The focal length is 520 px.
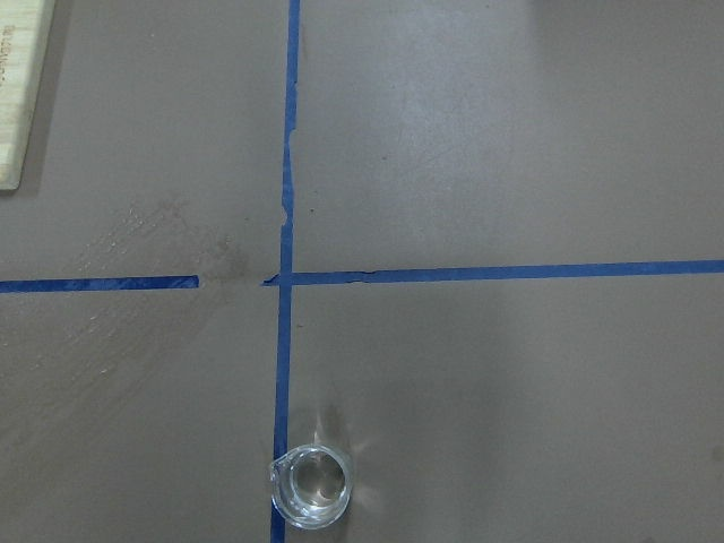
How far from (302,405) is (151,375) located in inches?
4.77

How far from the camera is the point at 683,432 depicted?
0.369 m

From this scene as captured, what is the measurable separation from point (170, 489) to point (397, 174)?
297mm

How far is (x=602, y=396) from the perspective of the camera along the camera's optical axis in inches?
14.91

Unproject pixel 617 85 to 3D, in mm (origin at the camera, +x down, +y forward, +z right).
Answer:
(-154, 436, 212)

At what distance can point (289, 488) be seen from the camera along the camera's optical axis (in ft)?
1.229

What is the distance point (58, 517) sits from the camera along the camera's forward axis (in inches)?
15.09

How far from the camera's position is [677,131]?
423mm

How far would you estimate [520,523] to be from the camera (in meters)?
0.362

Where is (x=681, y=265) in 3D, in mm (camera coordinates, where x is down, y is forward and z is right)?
(-3, 397, 242)

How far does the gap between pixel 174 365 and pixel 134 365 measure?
3.3 centimetres

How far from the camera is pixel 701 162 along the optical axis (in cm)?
41.5

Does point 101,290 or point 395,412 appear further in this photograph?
point 101,290

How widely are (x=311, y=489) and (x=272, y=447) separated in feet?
0.136

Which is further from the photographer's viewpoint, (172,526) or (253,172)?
(253,172)

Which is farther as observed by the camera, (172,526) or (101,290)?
(101,290)

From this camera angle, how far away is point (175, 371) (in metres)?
0.404

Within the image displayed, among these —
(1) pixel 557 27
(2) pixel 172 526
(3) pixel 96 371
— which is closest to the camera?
(2) pixel 172 526

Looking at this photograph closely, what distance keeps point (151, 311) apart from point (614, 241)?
368mm

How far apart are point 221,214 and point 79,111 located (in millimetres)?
169

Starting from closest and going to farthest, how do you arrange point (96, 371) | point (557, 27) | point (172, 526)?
1. point (172, 526)
2. point (96, 371)
3. point (557, 27)

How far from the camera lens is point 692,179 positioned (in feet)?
1.354

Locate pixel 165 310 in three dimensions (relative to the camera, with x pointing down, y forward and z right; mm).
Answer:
(32, 416, -157)
